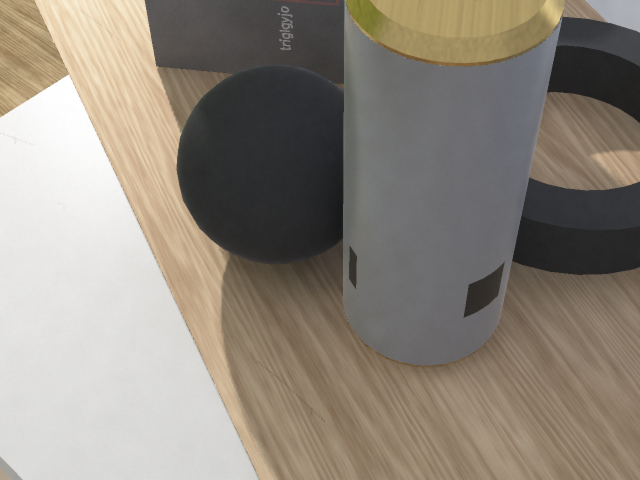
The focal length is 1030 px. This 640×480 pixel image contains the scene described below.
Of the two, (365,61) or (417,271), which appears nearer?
(365,61)

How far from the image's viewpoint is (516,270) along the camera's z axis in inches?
14.18

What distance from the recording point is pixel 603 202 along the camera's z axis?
348mm

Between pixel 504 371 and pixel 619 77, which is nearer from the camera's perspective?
pixel 504 371

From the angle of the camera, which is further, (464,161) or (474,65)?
(464,161)

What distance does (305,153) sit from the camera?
0.316 m

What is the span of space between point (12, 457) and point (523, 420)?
0.520ft

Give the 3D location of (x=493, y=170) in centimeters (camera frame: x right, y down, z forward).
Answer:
(4.4, -1.8, 26.4)

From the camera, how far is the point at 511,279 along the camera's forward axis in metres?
0.358

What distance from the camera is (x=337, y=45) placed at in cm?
40.7

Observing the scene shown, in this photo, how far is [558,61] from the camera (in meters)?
0.406

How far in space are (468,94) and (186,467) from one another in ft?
0.484

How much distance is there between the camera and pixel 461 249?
286 millimetres

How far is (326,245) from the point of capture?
0.338 m

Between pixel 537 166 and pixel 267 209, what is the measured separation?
124 millimetres

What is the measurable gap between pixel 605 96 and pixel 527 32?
0.616ft

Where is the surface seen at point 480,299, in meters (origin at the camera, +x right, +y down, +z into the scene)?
(0.048, 0.018, 0.309)

